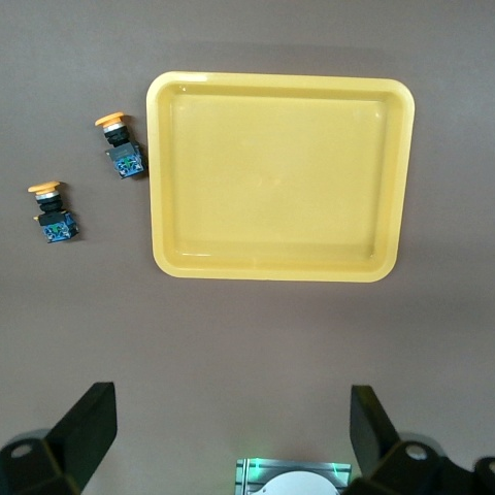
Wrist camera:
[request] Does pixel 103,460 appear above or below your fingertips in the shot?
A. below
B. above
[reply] A
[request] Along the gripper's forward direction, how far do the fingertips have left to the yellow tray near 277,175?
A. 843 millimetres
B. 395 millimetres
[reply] B
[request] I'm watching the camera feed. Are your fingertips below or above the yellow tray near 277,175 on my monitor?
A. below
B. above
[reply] A
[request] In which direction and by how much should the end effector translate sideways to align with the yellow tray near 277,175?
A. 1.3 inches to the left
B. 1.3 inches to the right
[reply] B
